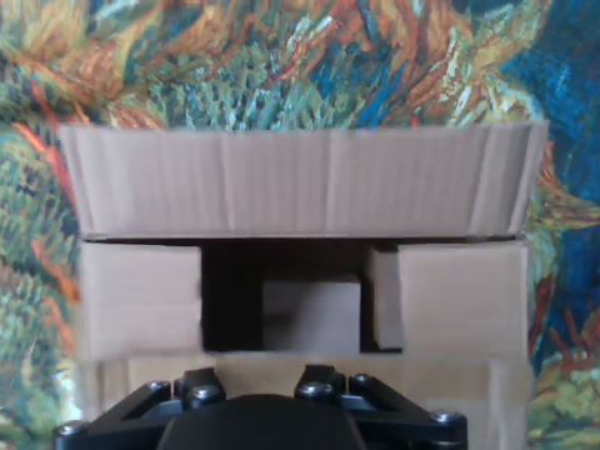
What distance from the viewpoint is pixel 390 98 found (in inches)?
14.93

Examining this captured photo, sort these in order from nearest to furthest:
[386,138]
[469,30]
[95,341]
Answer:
[386,138] → [95,341] → [469,30]

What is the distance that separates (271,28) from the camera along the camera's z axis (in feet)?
1.22

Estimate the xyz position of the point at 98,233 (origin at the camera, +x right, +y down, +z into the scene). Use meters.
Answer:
(-0.094, 0.003, 0.247)

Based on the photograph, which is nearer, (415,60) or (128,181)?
(128,181)

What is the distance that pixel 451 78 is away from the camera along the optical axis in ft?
1.24

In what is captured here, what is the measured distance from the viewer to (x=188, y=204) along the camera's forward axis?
0.24 metres

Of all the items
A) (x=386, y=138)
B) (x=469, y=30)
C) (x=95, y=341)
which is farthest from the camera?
(x=469, y=30)

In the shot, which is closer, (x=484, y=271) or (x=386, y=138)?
(x=386, y=138)

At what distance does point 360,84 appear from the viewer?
14.89 inches

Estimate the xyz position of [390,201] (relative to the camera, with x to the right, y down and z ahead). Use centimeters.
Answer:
(3.9, -1.1, 23.4)

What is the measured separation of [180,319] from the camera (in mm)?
248

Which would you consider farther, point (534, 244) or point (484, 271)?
point (534, 244)

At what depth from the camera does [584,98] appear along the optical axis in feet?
1.24

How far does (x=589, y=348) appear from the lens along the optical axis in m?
0.40

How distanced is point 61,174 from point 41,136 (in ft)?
0.10

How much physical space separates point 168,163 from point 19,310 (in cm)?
24.1

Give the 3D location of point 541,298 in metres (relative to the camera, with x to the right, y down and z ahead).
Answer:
(0.170, 0.051, 0.396)

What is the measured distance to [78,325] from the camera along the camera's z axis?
1.293 ft

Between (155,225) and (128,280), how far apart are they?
0.03 metres

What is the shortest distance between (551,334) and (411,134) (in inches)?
9.79

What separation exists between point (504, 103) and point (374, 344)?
187 millimetres

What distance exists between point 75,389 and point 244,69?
26.5 centimetres
